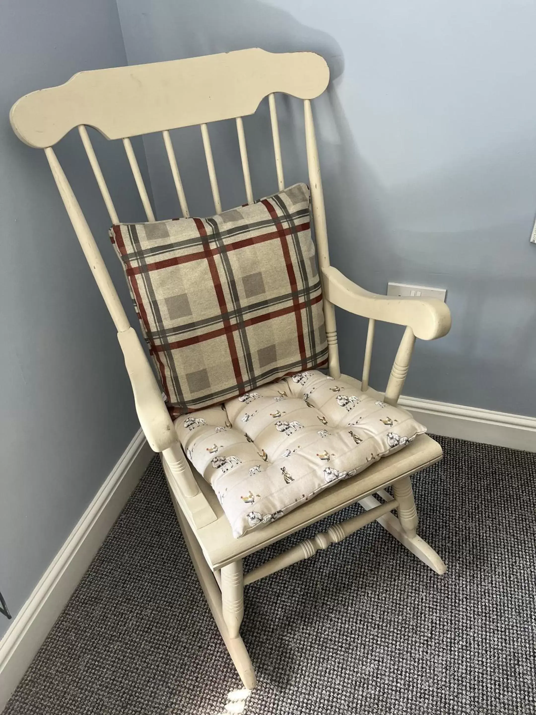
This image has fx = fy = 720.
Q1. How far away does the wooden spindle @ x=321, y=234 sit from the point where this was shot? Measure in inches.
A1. 59.2 inches

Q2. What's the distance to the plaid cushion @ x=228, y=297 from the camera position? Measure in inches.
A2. 54.5 inches

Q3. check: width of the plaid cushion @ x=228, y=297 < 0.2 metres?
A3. no

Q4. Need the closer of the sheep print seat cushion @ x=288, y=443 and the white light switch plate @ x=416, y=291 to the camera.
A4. the sheep print seat cushion

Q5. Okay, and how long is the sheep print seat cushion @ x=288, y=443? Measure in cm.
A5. 39.8 centimetres

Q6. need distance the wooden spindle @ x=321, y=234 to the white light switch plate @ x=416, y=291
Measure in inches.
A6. 11.6 inches

